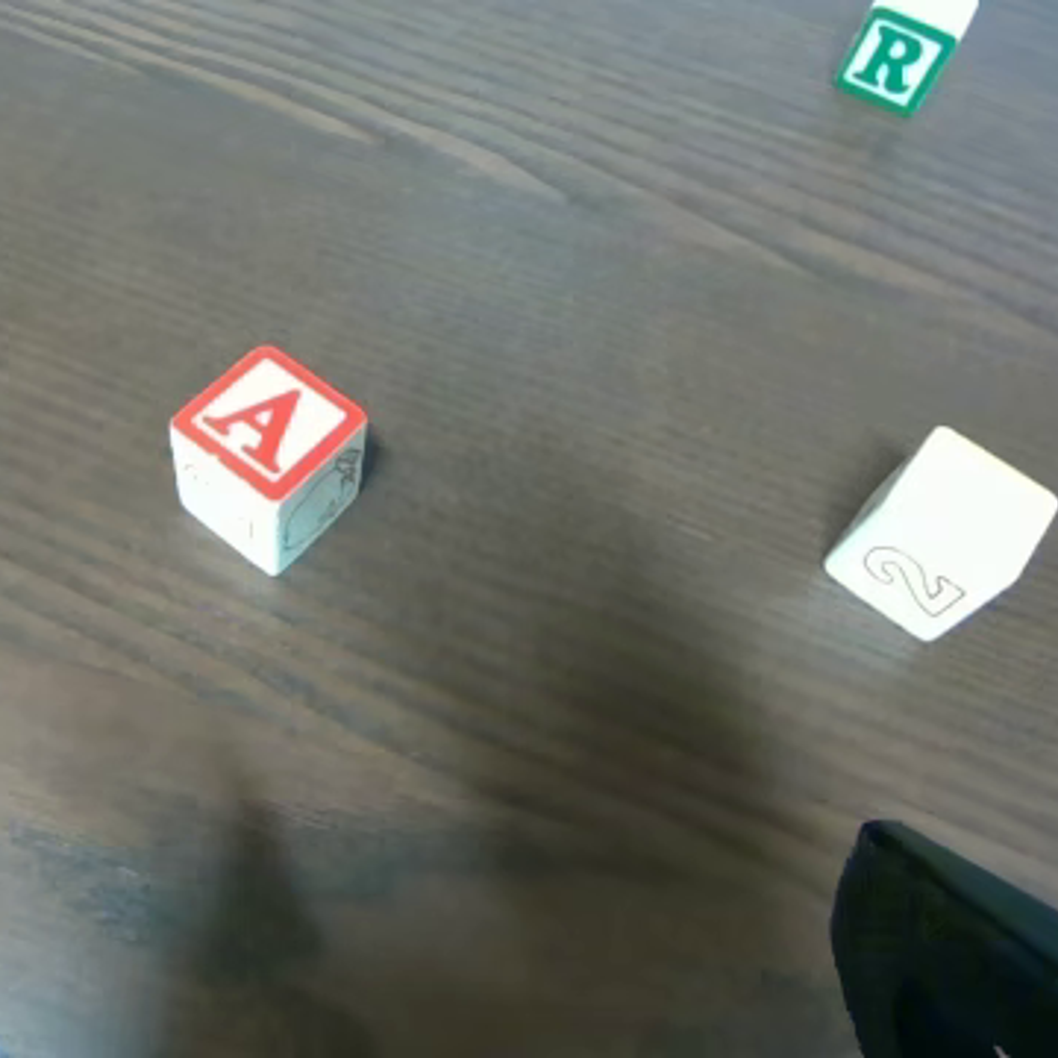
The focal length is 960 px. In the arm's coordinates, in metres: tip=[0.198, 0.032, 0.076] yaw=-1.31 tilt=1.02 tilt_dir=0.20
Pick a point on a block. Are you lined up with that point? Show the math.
Block: pixel (936, 545)
Spot straight below the gripper: (328, 981)
Offset right in the image ≈ 0.123 m
Offset up in the image ≈ 0.083 m
Image right, in the arm's axes = (cos(yaw), sin(yaw)) = (cos(-1.31), sin(-1.31)) = (0.258, -0.966)
Image up, in the arm's axes = (-sin(yaw), cos(yaw)) = (0.966, 0.258)
Move = offset right × image right + offset up × image up = 0.123 × (0.258, -0.966) + 0.083 × (0.966, 0.258) = (0.112, -0.097) m
Goal = tip + move = (0.198, 0.032) + (0.112, -0.097) = (0.310, -0.065) m
Distance to move = √(0.112² + (-0.097)²) = 0.148 m
Lined up (within 0.02 m)? 0.148 ≥ 0.02, so no
